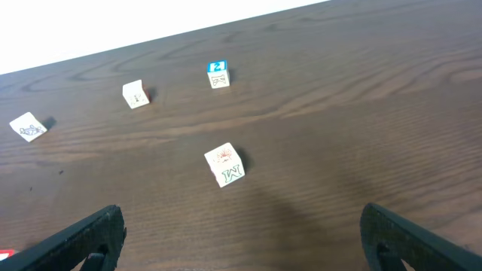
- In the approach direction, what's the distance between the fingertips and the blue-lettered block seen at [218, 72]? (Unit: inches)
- 12in
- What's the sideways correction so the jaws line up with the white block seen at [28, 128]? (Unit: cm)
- 32cm left
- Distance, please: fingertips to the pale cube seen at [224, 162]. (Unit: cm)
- 16cm
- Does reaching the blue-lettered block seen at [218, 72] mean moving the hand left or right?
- left
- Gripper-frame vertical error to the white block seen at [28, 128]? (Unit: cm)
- 7cm down
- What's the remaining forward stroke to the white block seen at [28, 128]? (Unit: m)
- 0.27m
